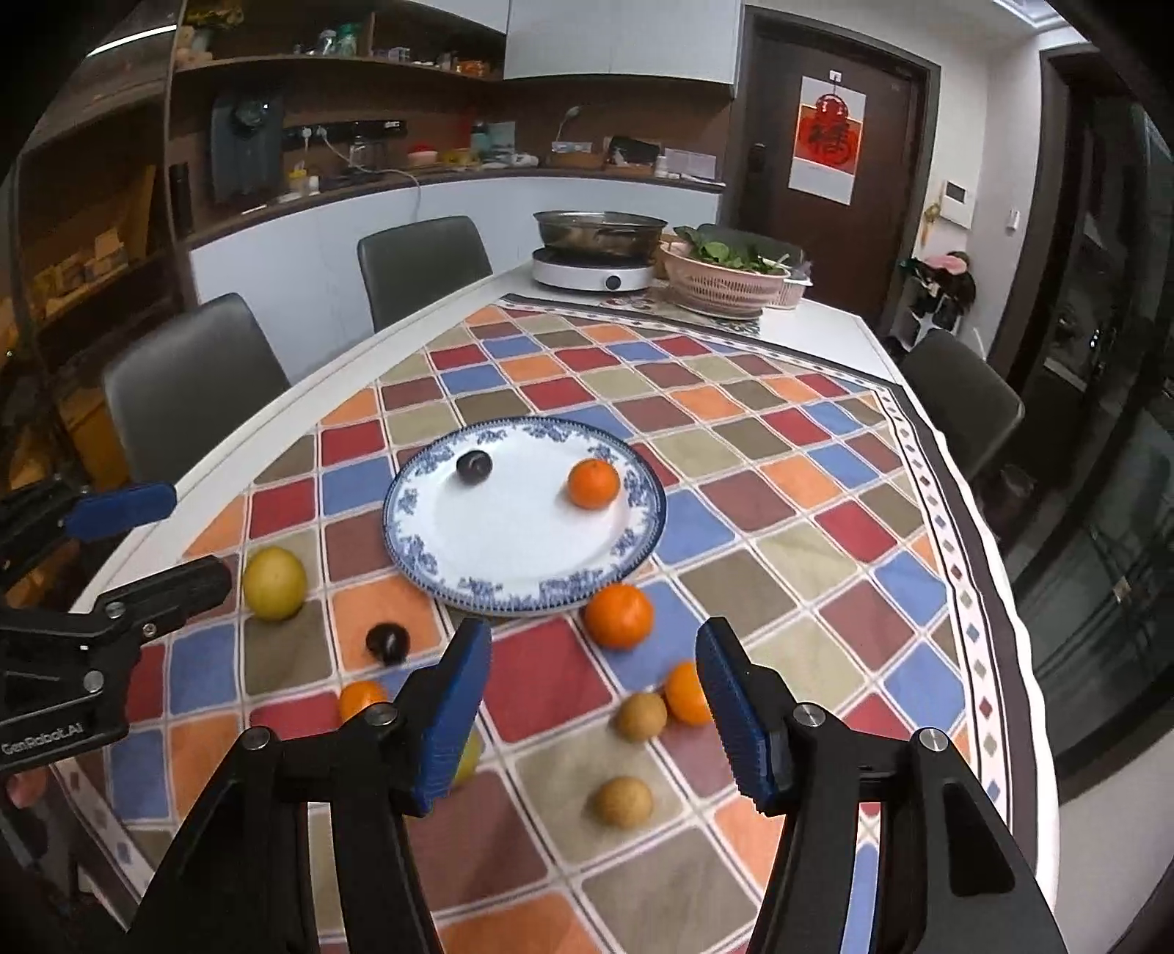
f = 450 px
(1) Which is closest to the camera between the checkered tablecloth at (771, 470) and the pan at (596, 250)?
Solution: the checkered tablecloth
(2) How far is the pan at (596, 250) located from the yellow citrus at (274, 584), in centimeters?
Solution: roughly 74.3 cm
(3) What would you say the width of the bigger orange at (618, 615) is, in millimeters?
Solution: roughly 40 mm
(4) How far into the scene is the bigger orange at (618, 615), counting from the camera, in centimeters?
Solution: roughly 24.7 cm
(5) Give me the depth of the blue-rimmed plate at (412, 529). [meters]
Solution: roughly 0.311 m
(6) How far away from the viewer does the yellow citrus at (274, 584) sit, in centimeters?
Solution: roughly 23.0 cm
